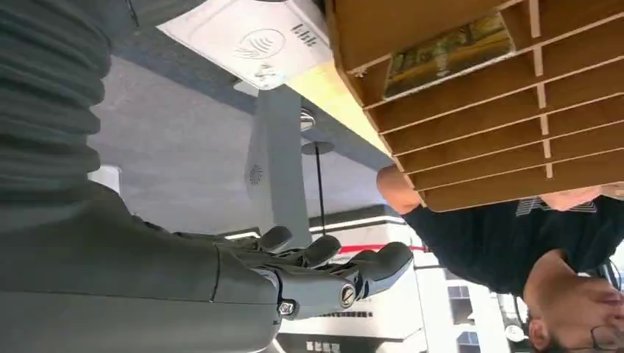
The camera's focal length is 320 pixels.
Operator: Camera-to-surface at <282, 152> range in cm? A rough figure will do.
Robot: Its depth is about 141 centimetres.
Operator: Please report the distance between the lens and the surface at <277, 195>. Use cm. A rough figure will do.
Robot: Depth: 133 centimetres.
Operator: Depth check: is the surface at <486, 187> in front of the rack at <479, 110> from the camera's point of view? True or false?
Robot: false
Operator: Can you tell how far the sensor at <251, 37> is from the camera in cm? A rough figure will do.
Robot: The sensor at <251, 37> sits about 21 centimetres away.
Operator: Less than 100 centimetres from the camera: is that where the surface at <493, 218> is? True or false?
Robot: true
